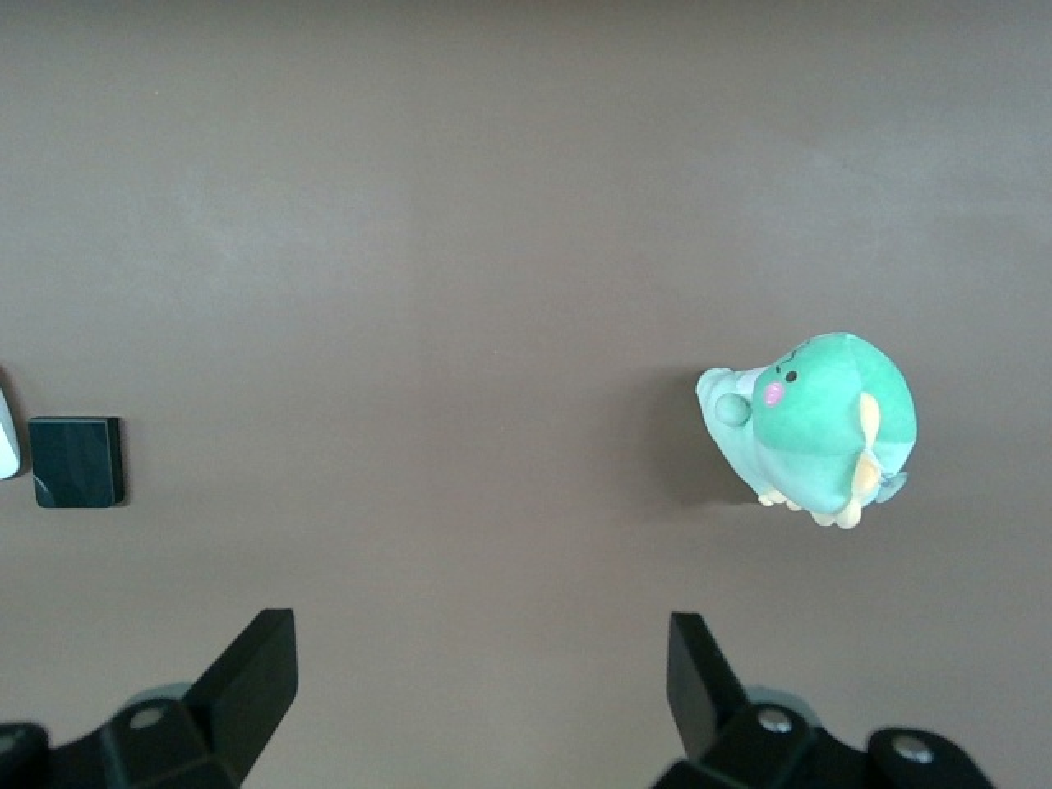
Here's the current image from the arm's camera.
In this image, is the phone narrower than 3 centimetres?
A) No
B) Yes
A)
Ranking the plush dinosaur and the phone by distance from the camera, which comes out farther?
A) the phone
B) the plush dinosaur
A)
